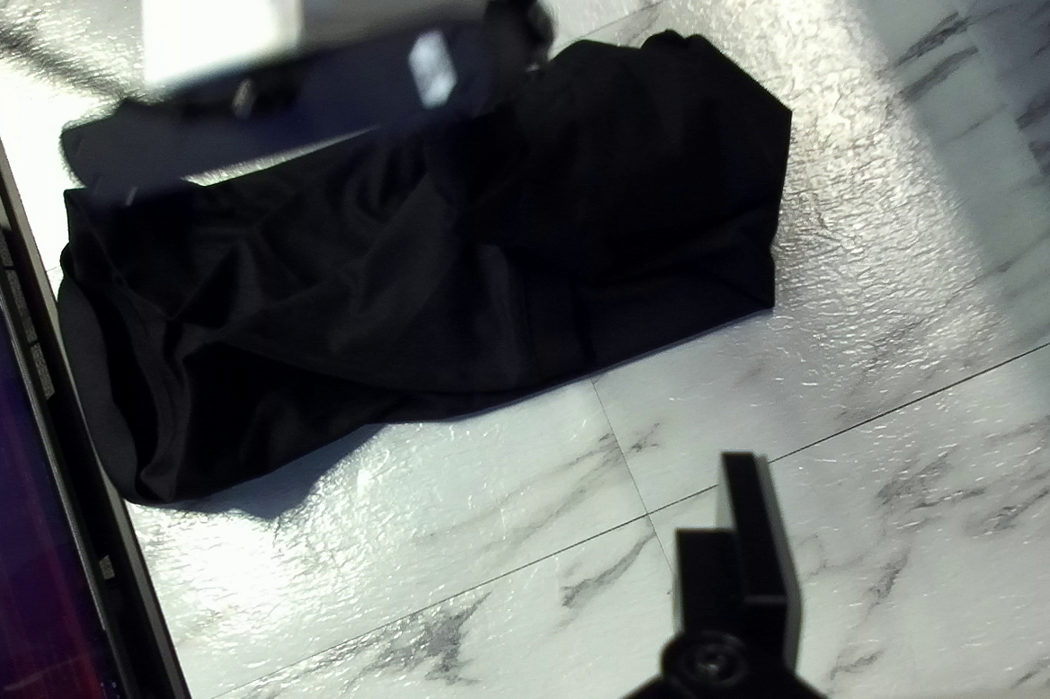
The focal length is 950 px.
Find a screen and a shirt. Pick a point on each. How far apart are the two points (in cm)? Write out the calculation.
Screen: at (0, 508), depth ≈ 63.7 cm
Shirt: at (461, 292), depth ≈ 57.2 cm
Gap across the image ≈ 34.8 cm
Depth gap = 63.7 − 57.2 = 6.5 cm
Distance = √(gap across the image² + depth gap²) = √(34.8² + 6.5²) = 35.4 cm
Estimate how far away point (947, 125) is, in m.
0.593
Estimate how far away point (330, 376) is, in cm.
58.4
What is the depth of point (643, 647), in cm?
57.1
